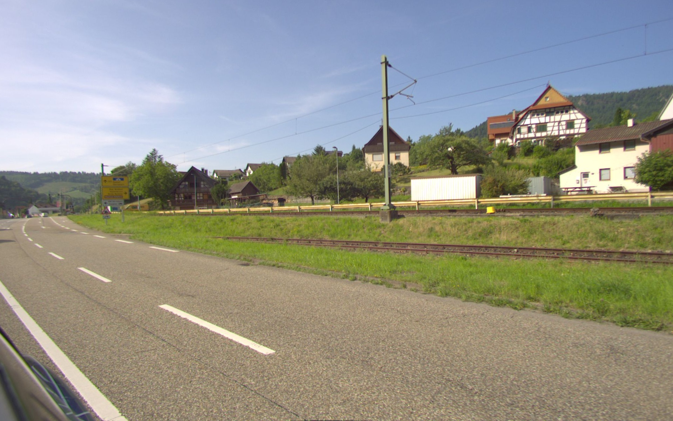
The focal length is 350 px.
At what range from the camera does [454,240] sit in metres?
13.2

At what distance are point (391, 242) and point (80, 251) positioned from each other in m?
13.3

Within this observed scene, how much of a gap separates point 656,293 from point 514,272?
2743mm

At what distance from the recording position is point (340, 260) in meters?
9.51

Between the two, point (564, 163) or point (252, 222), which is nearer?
point (252, 222)

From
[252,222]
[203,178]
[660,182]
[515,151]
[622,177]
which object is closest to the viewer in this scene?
[252,222]

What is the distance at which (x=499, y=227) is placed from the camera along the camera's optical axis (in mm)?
13014

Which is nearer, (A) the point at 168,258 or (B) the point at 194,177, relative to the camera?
(A) the point at 168,258

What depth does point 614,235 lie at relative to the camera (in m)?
10.5

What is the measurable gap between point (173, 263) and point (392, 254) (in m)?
6.89

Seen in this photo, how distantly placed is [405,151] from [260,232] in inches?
2129

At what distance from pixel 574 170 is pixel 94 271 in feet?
143

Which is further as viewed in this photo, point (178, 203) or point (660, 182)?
point (178, 203)

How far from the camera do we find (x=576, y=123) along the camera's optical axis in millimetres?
58596

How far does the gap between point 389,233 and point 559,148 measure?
2017 inches

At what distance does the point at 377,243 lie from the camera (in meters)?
14.1

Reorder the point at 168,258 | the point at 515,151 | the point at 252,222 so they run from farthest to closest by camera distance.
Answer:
the point at 515,151 → the point at 252,222 → the point at 168,258

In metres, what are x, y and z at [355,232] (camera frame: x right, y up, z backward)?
(1.15, -1.05, -16.56)

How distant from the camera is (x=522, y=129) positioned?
62075 millimetres

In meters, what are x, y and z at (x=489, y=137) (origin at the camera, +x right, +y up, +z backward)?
(34.02, 15.01, -75.36)

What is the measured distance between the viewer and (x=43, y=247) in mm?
17082

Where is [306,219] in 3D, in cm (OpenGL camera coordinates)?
(-139, -58, -2005)

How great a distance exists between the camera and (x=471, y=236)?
42.7ft
